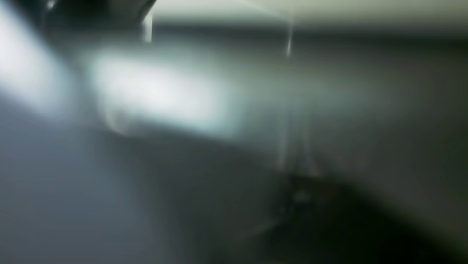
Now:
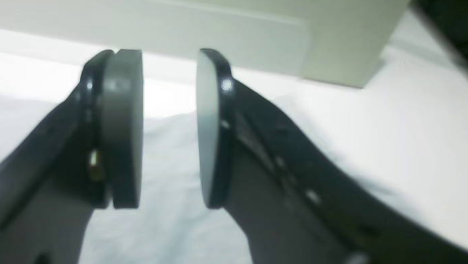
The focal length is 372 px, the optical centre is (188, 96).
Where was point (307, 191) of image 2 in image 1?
on the gripper
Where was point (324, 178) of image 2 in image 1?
on the gripper
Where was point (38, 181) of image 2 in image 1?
on the gripper
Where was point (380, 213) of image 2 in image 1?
on the gripper
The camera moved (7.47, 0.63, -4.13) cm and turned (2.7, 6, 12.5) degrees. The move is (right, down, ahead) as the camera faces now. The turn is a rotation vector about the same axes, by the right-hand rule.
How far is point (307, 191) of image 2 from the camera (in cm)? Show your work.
Match in image 1: it moves with the camera, so can't triangulate
Depth ≈ 6.5 cm
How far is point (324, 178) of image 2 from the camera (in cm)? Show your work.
Match in image 1: it moves with the camera, so can't triangulate
Depth ≈ 6.8 cm
